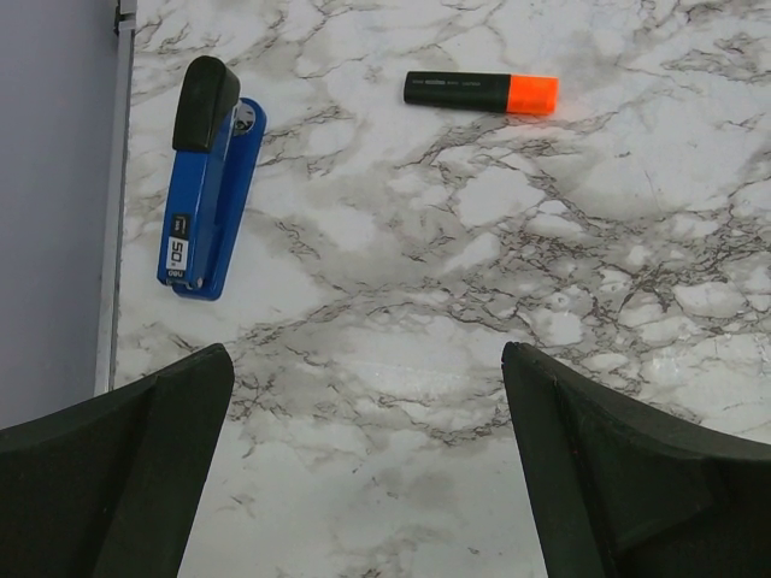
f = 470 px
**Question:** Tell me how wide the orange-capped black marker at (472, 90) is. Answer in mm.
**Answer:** Probably around 24 mm.

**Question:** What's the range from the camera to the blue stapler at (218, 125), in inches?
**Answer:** The blue stapler at (218, 125) sits about 11.6 in away.

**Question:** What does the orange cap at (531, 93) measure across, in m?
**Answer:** About 0.032 m.

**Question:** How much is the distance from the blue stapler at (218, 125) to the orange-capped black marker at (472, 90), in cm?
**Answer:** I get 17.1 cm.

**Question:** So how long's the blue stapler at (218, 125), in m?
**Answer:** Around 0.148 m, longest side.

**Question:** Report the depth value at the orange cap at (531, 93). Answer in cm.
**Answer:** I'd estimate 31.8 cm.

